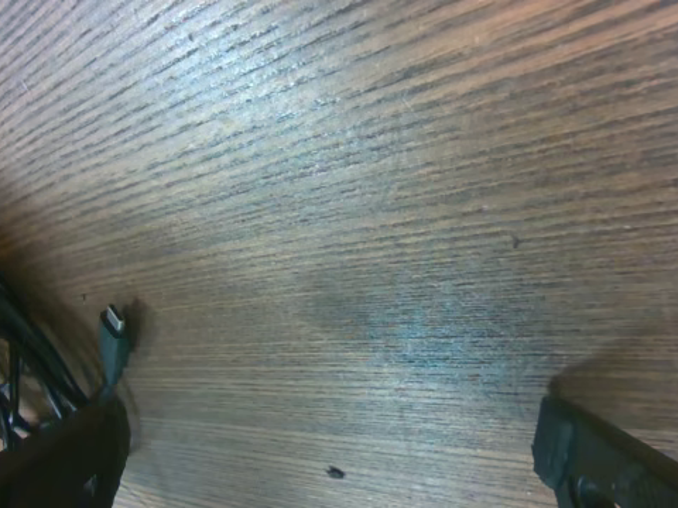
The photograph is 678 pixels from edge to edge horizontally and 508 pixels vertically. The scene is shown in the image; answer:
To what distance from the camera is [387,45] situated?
7.9cm

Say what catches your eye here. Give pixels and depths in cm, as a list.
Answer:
- plug (115,332): 15.9 cm

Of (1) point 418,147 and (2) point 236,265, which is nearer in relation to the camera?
(1) point 418,147

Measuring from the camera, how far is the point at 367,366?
0.116 metres

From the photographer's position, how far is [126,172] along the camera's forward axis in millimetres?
123

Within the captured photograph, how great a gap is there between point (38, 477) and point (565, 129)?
0.096 meters

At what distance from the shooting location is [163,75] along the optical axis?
0.103 m

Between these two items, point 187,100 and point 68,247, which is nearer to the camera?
point 187,100

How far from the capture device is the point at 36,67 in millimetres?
120

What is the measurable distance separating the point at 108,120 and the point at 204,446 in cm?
12.2

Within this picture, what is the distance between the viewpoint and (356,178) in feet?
0.307

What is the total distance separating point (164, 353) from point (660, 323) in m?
0.140

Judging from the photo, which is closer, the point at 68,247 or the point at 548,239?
the point at 548,239

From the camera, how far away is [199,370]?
150mm

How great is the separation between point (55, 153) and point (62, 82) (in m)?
0.024

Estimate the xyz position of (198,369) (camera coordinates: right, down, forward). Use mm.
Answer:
(-46, 38, 151)

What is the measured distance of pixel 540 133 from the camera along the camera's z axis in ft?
0.245

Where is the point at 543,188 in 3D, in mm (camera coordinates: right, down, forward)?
(35, -11, 78)
